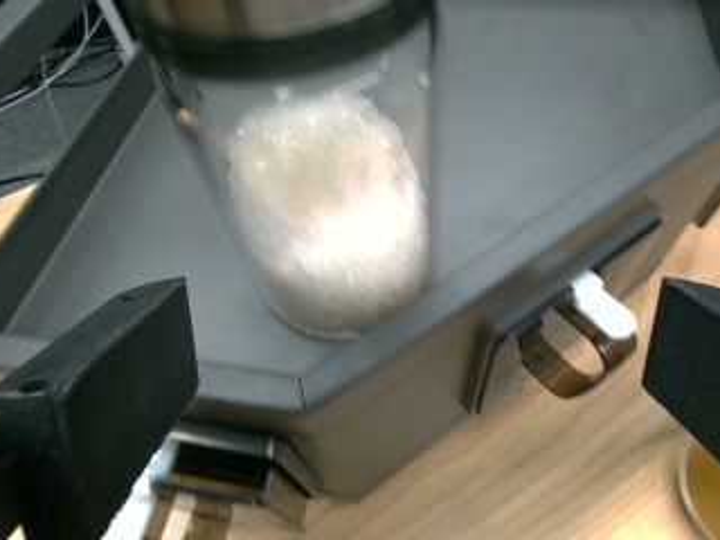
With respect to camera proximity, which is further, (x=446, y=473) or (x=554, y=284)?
(x=446, y=473)

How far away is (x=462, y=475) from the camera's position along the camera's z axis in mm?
210

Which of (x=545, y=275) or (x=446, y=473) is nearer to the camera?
(x=545, y=275)

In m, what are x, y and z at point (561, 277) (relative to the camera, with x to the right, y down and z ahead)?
(0.060, 0.002, 0.143)

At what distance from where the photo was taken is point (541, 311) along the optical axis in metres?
0.139

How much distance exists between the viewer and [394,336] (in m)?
0.119

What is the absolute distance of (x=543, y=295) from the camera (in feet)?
0.461

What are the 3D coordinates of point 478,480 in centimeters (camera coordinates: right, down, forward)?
(5.1, 9.0, 20.8)

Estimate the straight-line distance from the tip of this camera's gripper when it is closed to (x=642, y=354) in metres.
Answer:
0.176

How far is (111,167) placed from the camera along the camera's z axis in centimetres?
23.4

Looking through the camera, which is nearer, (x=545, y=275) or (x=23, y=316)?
(x=545, y=275)

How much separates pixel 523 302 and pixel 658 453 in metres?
0.127

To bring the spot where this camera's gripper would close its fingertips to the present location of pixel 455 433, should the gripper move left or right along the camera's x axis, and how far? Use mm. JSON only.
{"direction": "right", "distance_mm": 32}

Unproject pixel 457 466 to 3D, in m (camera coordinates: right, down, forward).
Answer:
(0.043, 0.086, 0.212)

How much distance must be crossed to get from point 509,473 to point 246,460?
0.424 feet

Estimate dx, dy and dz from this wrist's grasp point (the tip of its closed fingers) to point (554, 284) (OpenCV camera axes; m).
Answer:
(0.045, -0.003, 0.029)

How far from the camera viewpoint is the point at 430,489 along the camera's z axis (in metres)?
0.208

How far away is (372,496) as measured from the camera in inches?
8.20

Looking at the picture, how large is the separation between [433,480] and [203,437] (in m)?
0.121

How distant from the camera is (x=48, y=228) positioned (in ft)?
0.670

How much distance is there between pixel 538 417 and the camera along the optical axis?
221 mm

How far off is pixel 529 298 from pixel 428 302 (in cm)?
3.6

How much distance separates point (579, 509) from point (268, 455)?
5.65 inches
